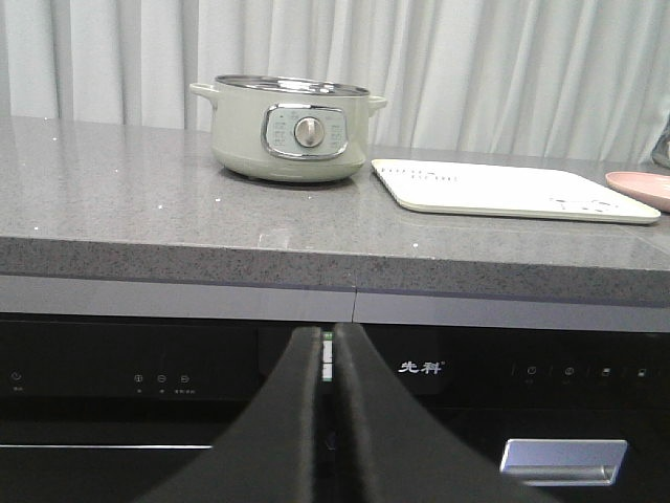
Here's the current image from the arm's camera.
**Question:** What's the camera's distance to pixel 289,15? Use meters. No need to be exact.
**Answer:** about 1.05m

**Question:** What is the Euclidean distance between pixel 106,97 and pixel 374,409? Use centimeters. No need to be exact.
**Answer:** about 115cm

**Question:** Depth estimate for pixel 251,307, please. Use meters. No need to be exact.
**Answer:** about 0.56m

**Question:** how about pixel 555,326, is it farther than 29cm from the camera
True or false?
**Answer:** true

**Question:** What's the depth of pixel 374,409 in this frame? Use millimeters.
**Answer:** about 81mm

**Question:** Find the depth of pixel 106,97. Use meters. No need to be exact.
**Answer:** about 1.09m

